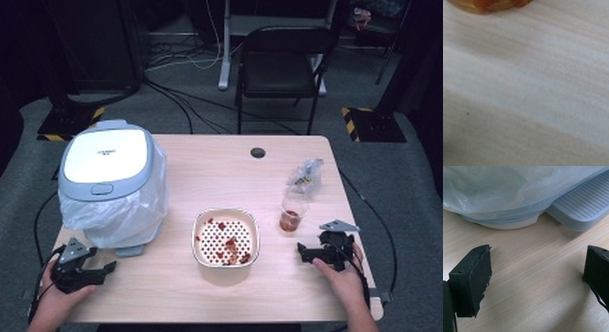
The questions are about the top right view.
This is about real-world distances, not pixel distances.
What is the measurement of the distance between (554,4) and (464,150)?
0.220 feet

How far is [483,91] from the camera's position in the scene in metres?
0.108

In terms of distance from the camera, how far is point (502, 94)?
0.351 ft

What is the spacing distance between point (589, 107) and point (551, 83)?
16 millimetres

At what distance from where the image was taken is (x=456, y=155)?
0.325 feet

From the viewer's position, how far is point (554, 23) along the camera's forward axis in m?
0.118

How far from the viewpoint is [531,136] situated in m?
0.099

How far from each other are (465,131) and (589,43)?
5.5 centimetres

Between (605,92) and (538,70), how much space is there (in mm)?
26

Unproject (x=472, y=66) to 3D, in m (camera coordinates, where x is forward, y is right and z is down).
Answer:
(0.113, -0.020, -0.006)

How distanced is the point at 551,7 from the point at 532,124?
0.165 feet

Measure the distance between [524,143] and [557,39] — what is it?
0.139 ft

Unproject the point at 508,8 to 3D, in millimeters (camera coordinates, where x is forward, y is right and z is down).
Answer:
(122, -7, -30)

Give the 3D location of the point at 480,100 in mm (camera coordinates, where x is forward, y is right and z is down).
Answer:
(107, -16, 6)

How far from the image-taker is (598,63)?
109mm

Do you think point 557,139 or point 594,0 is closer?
point 557,139

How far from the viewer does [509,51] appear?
0.376ft

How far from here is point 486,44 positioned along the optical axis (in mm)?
117

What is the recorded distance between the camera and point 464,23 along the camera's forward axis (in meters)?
0.122
